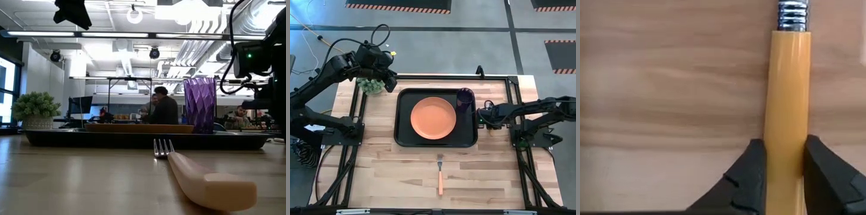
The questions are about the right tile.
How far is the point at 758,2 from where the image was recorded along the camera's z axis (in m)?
0.099

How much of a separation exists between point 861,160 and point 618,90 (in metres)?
0.100

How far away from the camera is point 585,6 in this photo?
101mm

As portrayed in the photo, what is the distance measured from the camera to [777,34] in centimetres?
9.5

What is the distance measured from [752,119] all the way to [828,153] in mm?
33

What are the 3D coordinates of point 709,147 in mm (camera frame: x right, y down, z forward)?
(-5, 16, 114)

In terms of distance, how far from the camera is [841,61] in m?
0.103

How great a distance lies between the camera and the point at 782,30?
95mm

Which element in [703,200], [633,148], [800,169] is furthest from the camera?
[633,148]

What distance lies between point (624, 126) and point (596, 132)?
0.034 ft

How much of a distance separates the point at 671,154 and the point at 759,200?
0.059 meters

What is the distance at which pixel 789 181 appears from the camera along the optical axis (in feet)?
0.332

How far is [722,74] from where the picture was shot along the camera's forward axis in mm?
106

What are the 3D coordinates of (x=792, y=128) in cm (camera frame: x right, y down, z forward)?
(2.5, 0.7, 9.9)

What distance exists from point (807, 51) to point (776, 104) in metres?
0.021

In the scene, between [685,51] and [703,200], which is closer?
[703,200]

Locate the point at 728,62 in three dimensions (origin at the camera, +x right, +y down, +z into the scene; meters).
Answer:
(0.002, -0.016, 0.105)

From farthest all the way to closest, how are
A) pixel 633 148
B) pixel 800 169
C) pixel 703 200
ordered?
pixel 633 148, pixel 800 169, pixel 703 200

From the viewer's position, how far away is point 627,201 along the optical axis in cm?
12.1

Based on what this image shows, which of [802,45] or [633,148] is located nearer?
[802,45]

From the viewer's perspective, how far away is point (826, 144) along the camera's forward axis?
0.367ft

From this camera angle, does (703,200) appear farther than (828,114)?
No

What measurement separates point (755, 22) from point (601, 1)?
0.174ft
